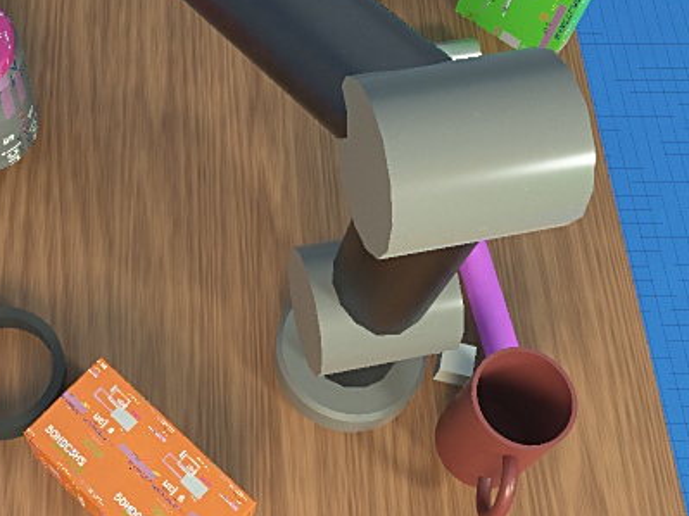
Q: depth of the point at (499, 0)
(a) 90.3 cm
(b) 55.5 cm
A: a
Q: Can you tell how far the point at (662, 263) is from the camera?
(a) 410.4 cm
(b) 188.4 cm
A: b
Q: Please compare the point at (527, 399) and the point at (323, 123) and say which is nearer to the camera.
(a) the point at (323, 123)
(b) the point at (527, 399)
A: a
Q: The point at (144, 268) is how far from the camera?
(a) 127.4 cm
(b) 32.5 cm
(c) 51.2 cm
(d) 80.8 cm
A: d
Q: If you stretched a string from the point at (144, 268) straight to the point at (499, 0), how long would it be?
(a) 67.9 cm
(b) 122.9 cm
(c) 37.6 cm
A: c
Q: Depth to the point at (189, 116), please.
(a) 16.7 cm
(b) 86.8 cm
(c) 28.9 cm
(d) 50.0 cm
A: b
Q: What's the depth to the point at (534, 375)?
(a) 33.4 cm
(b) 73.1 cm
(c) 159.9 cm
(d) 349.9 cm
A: b
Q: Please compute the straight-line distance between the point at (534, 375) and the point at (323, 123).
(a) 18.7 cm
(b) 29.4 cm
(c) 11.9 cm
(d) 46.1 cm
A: b
